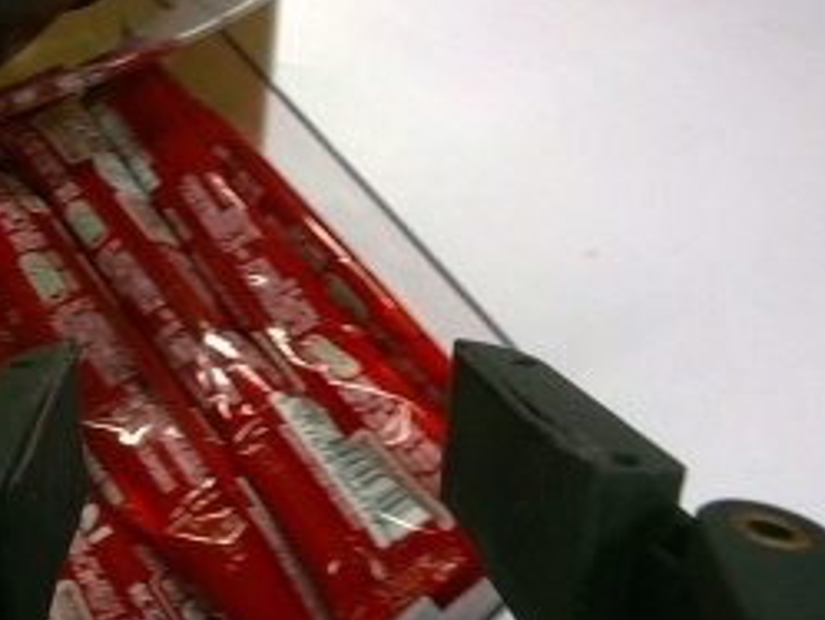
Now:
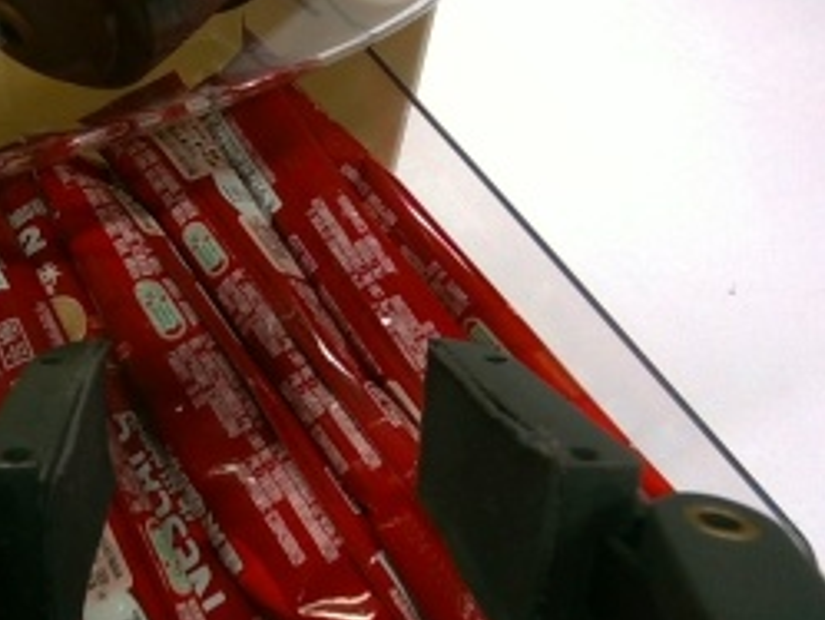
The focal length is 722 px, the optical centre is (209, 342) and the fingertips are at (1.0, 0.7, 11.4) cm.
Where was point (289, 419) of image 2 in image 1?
[159, 366]
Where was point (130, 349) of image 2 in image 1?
[18, 315]
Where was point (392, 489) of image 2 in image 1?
[249, 420]
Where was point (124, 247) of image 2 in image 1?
[10, 224]
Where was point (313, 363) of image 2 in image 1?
[184, 318]
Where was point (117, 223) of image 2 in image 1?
[4, 204]
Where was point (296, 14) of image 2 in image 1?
[161, 11]
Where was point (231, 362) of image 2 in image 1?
[109, 321]
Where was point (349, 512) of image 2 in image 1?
[213, 443]
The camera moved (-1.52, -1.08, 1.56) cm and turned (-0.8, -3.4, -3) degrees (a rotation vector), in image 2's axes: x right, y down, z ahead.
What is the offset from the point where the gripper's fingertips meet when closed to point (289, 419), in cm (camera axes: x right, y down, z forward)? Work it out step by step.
Same point in image 1: (159, 366)
Lens distortion: small
Corrected for the turn = (159, 366) rotated by (0.8, 3.4, 3) degrees = (201, 354)
Disparity in x = 201 - 289 = -88 px
Pixels from centre = 201 - 209 = -8 px
Depth = (focal length · move right - pixels from centre · move ahead) / disparity = (722 · (-1.52) - (-8) · 1.56) / (-88) = (-1097.44 - (-12.48)) / (-88) = -1084.96 / (-88) = 12.3 cm
Right of the camera = (x - centre x) · depth / focal length = (289 - 209) · 12.3 / 722 = 1.4 cm
Down from the camera = (y - centre y) · depth / focal length = (419 - 342) · 12.3 / 722 = 1.3 cm
Offset = (right, down, depth) - fingertips = (1.4, 1.3, 12.3) - (1.0, 0.7, 11.4) = (0.4, 0.6, 0.9) cm
Between the fingers? maybe
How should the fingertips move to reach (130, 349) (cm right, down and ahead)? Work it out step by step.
Same point in image 1: (18, 315)
Lens distortion: small
Corrected for the turn = (18, 315) rotated by (0.8, 3.4, 3) degrees = (65, 297)
Disparity in x = 65 - 130 = -65 px
Pixels from centre = 65 - 209 = -144 px
Depth = (focal length · move right - pixels from centre · move ahead) / disparity = (722 · (-1.52) - (-144) · 1.56) / (-65) = (-1097.44 - (-224.64)) / (-65) = -872.8 / (-65) = 13.4 cm
Right of the camera = (x - centre x) · depth / focal length = (130 - 209) · 13.4 / 722 = -1.5 cm
Down from the camera = (y - centre y) · depth / focal length = (349 - 342) · 13.4 / 722 = 0.1 cm
Offset = (right, down, depth) - fingertips = (-1.5, 0.1, 13.4) - (1.0, 0.7, 11.4) = (-2.5, -0.6, 2.0) cm
Between the fingers? no
